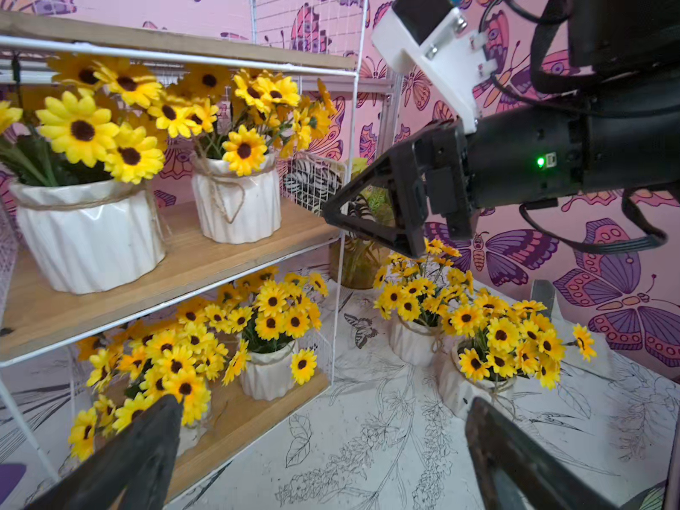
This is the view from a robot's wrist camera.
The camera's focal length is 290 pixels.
The spot at x=413, y=220 lies at roughly 17.4 cm from the camera.
Comparing the spot at x=475, y=458 and the spot at x=383, y=370, the smaller distance from the camera belongs to the spot at x=475, y=458.
Between the spot at x=350, y=390 and the spot at x=255, y=106, the more distant from the lens is the spot at x=350, y=390.
The spot at x=123, y=40 sits 15.2 cm from the camera.
The Euclidean distance from the spot at x=97, y=408 to the spot at x=383, y=370 measures 38.5 cm.
In camera coordinates, the spot at x=97, y=408 has a depth of 25.7 cm.
The actual distance between the spot at x=255, y=106 and the spot at x=413, y=220 is close to 15.5 cm.
